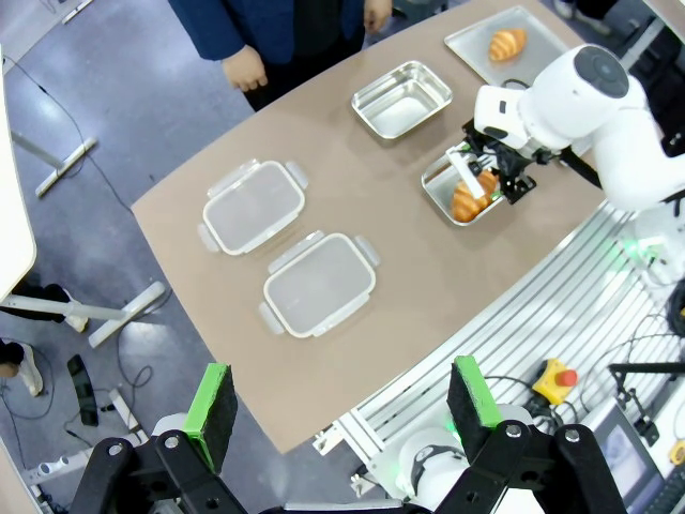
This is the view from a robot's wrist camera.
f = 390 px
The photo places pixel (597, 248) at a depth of 0.828 metres.
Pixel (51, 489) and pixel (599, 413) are 2.544 metres apart.
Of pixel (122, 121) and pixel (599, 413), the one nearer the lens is pixel (599, 413).
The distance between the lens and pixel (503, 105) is 0.439 metres.
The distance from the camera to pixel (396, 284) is 0.699 metres.
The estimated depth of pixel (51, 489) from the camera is 1.470 metres.
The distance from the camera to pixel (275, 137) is 0.765 metres.
